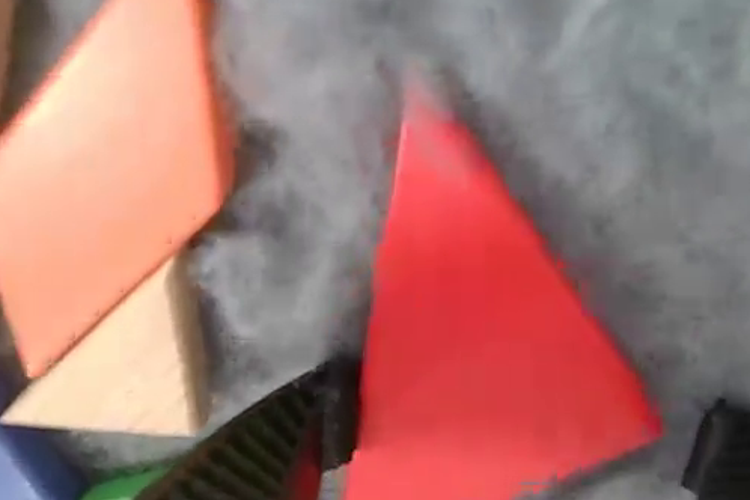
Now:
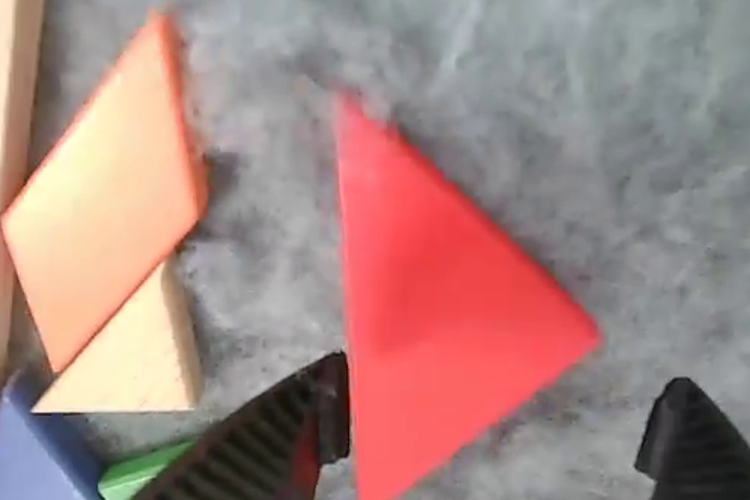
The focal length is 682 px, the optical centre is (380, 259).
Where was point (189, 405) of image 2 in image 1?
[191, 430]
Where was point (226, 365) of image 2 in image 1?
[241, 385]
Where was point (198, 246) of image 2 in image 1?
[218, 240]
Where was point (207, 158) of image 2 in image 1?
[239, 125]
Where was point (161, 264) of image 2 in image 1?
[170, 259]
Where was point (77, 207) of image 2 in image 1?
[64, 176]
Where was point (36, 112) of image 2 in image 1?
[17, 45]
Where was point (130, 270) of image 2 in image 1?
[129, 262]
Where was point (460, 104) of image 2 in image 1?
[585, 78]
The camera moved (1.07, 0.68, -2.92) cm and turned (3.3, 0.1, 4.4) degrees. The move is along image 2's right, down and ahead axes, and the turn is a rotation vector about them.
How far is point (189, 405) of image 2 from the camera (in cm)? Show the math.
Same point in image 1: (191, 430)
Lens distortion: small
Without the rotation = (191, 430) rotated by (-3.3, -0.1, -4.4) degrees = (202, 487)
Disparity in y = 487 − 405 = 82 px
Pixels from centre = 487 − 259 = 228 px
Depth = (focal length × move down − pixels from centre × move ahead) ÷ disparity = (682 × 0.68 − 228 × (-2.92)) ÷ 82 = (463.76 − (-665.76)) ÷ 82 = 1129.52 ÷ 82 = 13.8 cm
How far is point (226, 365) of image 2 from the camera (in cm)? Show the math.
Same point in image 1: (241, 385)
Lens distortion: small
Without the rotation = (241, 385) rotated by (-3.3, -0.1, -4.4) degrees = (250, 437)
Disparity in y = 437 − 365 = 72 px
Pixels from centre = 437 − 259 = 178 px
Depth = (focal length × move down − pixels from centre × move ahead) ÷ disparity = (682 × 0.68 − 178 × (-2.92)) ÷ 72 = (463.76 − (-519.76)) ÷ 72 = 983.52 ÷ 72 = 13.7 cm
